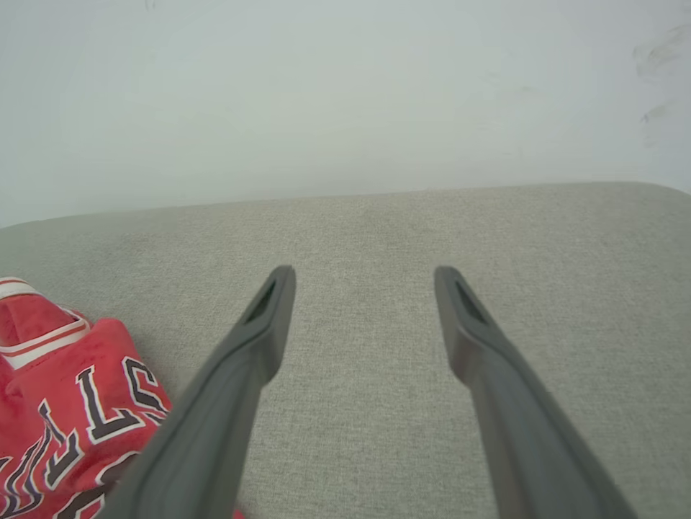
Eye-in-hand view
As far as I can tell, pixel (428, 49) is 49.8 cm from the camera.
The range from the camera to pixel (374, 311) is 29.5 cm.
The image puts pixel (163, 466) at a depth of 5.6 cm.
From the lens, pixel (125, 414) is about 21.2 cm away.
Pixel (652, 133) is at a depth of 52.2 cm.
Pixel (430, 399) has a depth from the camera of 23.3 cm.
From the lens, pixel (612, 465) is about 19.0 cm away.
